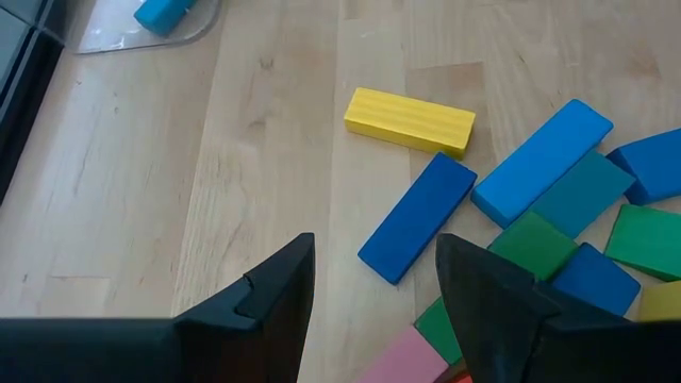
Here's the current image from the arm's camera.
In a pixel editor, which arrow, left or right, would you hold to drag a marker placed on the dark blue block @ (649, 157) over to the yellow block @ (429, 127)?
Answer: left
If the gripper drifted off the dark blue block @ (649, 157) and ended up over the yellow block @ (429, 127), which way did it drift, right or left?
Answer: left
